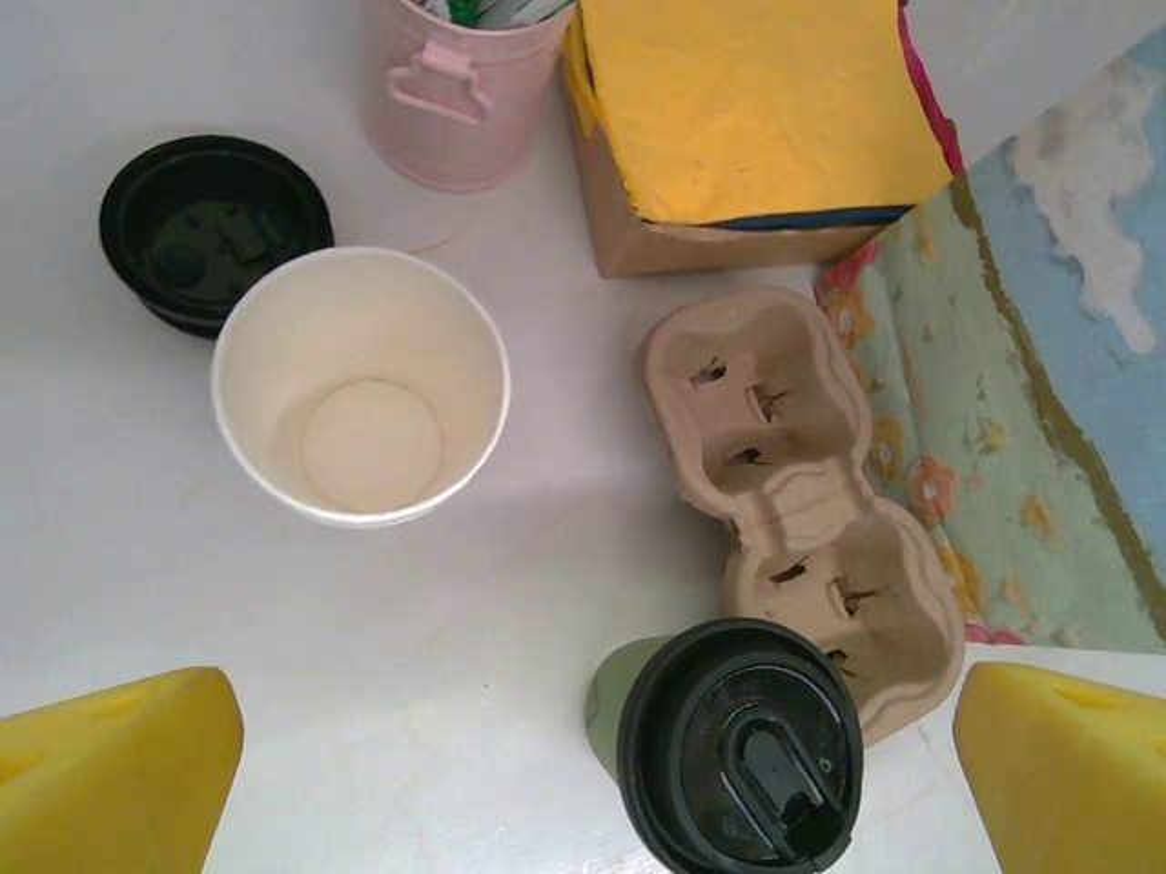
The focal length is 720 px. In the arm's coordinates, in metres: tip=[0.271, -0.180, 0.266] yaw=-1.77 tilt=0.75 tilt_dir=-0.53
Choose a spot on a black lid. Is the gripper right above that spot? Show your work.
Black lid: pixel (204, 213)
Spot straight below the gripper: (440, 648)
Error right in the image ≈ -0.114 m
Error up in the image ≈ 0.190 m
Image right, in the arm's axes = (cos(yaw), sin(yaw)) = (cos(-1.77), sin(-1.77)) = (-0.198, -0.980)
Image up, in the arm's axes = (-sin(yaw), cos(yaw)) = (0.980, -0.198)
Move = error right × image right + error up × image up = -0.114 × (-0.198, -0.980) + 0.190 × (0.980, -0.198) = (0.209, 0.074) m
Goal = tip + move = (0.271, -0.180) + (0.209, 0.074) = (0.480, -0.106) m
Length of the move = √(0.209² + 0.074²) = 0.222 m
Lined up (within 0.02 m)? 0.222 ≥ 0.02, so no
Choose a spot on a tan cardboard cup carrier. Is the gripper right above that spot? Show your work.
Tan cardboard cup carrier: pixel (758, 401)
Spot straight below the gripper: (440, 648)
Error right in the image ≈ 0.162 m
Error up in the image ≈ 0.123 m
Image right, in the arm's axes = (cos(yaw), sin(yaw)) = (cos(-1.77), sin(-1.77)) = (-0.198, -0.980)
Image up, in the arm's axes = (-sin(yaw), cos(yaw)) = (0.980, -0.198)
Move = error right × image right + error up × image up = 0.162 × (-0.198, -0.980) + 0.123 × (0.980, -0.198) = (0.088, -0.183) m
Goal = tip + move = (0.271, -0.180) + (0.088, -0.183) = (0.359, -0.363) m
Length of the move = √(0.088² + (-0.183)²) = 0.203 m
Lined up (within 0.02 m)? 0.203 ≥ 0.02, so no
